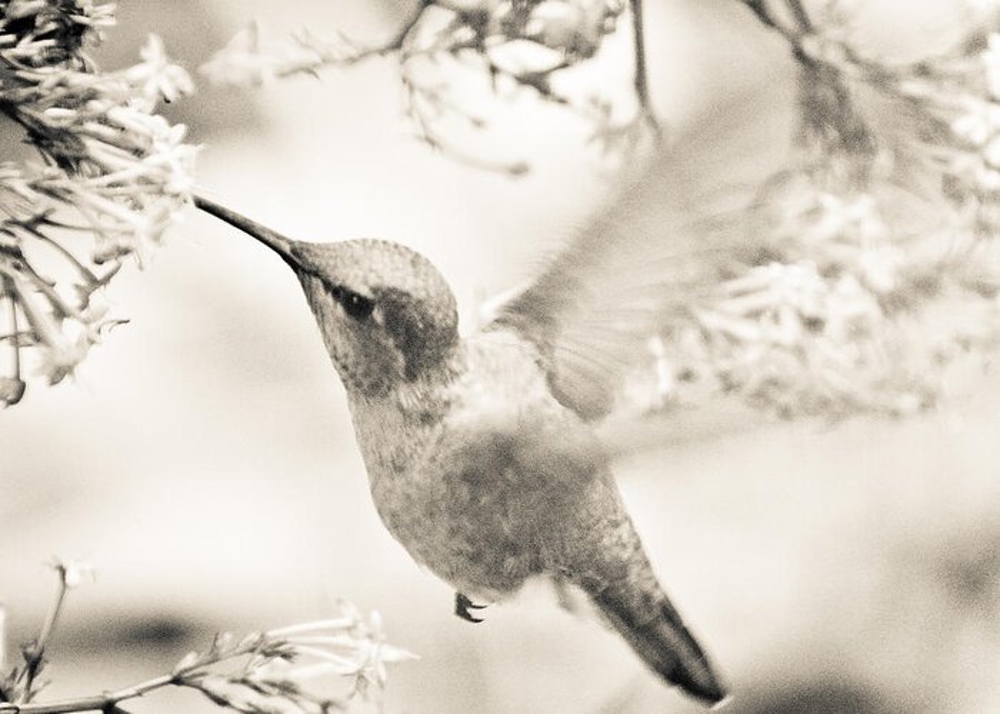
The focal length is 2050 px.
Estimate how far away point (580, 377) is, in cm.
25.6
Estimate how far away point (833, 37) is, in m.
0.28
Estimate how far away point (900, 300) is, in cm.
28.9
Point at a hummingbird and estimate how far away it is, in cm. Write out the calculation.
Position in the image: (503, 419)
Endpoints: (199, 196), (713, 701)
Size in the image = √((713 - 199)² + (701 - 196)²) = 721 px
Real size ≈ 9.0 cm
Distance from the camera = focal length × real size / size in the image = 2050 × 9.0 / 721 = 25.6 cm
